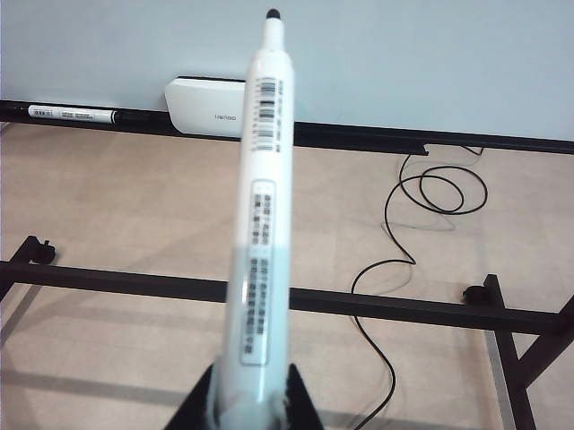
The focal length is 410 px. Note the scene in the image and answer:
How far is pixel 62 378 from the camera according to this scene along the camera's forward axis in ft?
3.129

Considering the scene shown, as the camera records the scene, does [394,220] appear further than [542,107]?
Yes

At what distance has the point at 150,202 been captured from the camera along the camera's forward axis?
1.369m

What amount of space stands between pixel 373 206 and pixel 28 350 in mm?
1035

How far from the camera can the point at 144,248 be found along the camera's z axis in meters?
1.226

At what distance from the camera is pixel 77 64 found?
17.61 inches

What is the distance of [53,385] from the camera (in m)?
0.942

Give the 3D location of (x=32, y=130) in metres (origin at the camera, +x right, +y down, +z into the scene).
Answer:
(-1.063, -0.342, 1.678)

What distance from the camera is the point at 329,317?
1048 mm

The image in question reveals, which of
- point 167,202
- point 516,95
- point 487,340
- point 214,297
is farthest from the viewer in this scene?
point 167,202

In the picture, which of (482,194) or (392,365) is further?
(482,194)

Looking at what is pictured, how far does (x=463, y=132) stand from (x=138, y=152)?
1.364 meters

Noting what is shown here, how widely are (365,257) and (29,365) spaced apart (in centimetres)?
89.9

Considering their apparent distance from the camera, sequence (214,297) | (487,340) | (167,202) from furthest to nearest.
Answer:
1. (167,202)
2. (487,340)
3. (214,297)

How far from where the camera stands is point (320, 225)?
50.24 inches

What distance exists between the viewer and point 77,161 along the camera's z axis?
1525mm

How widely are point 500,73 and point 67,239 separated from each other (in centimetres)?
125.6

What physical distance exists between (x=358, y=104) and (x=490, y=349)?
80.7cm

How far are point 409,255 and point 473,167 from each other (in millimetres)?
497

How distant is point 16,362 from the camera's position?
38.69 inches

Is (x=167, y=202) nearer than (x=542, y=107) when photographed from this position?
No

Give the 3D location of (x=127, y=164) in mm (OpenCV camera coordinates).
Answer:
(-607, -182, 1511)

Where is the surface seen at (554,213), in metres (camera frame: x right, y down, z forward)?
(0.826, 0.000, 1.290)
